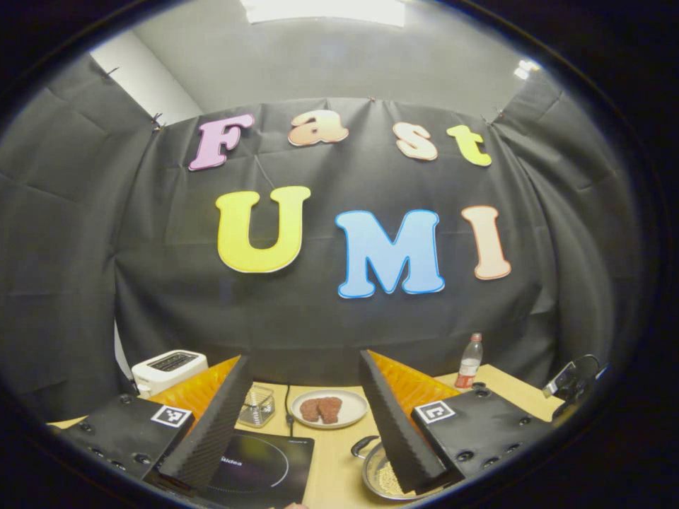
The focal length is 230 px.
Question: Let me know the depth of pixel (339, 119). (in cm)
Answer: Depth: 85.5 cm.

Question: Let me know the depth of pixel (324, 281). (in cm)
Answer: Depth: 71.8 cm.

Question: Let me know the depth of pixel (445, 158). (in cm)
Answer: Depth: 84.6 cm.

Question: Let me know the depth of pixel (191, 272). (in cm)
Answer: Depth: 68.1 cm.

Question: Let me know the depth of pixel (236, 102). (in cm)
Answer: Depth: 187.7 cm.

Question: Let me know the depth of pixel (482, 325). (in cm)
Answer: Depth: 69.8 cm.

